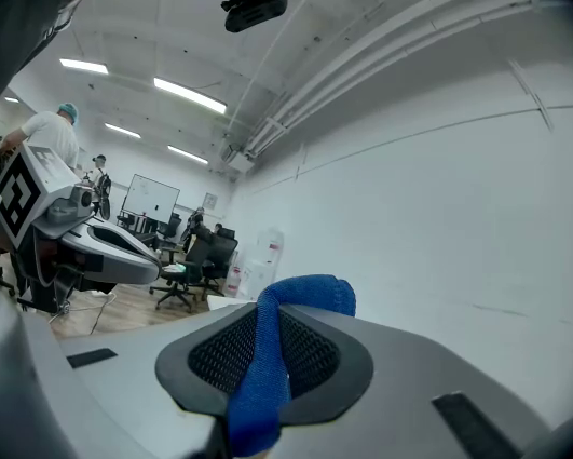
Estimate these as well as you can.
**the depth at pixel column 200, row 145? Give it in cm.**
424.5 cm

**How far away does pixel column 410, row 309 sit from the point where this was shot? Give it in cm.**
75.4 cm

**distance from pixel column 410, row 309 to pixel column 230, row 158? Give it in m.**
4.284 m

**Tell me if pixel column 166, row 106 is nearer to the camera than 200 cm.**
no

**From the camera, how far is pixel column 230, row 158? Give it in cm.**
374.7 cm

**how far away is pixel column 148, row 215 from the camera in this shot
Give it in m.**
3.164 m

